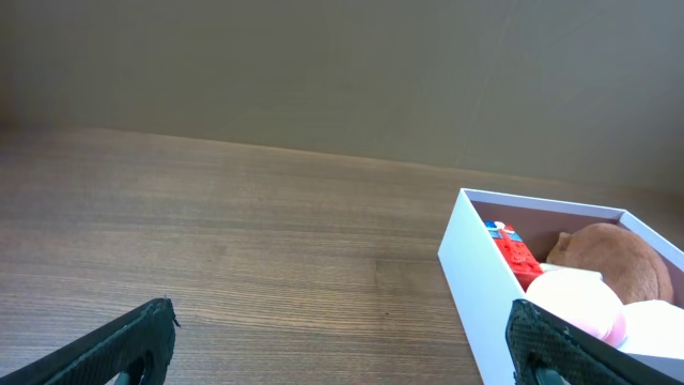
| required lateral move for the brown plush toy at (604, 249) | right |
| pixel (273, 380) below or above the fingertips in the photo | below |
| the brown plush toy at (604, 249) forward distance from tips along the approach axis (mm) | 204 |
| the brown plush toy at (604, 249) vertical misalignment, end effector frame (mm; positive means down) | 123 |
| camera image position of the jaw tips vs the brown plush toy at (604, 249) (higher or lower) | lower |
